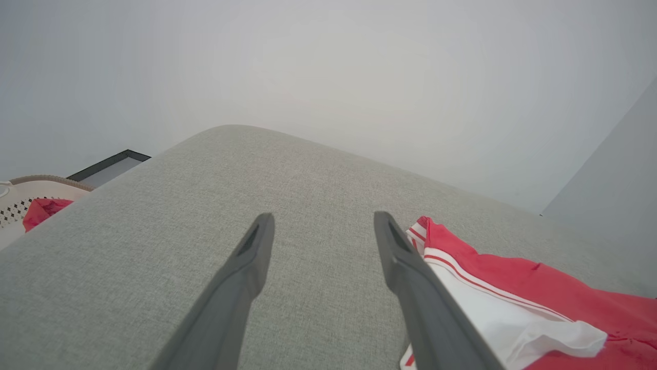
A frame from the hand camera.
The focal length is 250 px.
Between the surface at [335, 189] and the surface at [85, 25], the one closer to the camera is the surface at [335, 189].
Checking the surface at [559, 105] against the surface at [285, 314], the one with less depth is the surface at [285, 314].
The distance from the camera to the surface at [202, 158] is 37.6 cm.
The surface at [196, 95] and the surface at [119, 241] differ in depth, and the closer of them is the surface at [119, 241].
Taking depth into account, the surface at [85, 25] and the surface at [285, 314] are 98.3 cm apart.
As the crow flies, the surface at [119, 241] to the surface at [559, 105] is 84.9 cm.
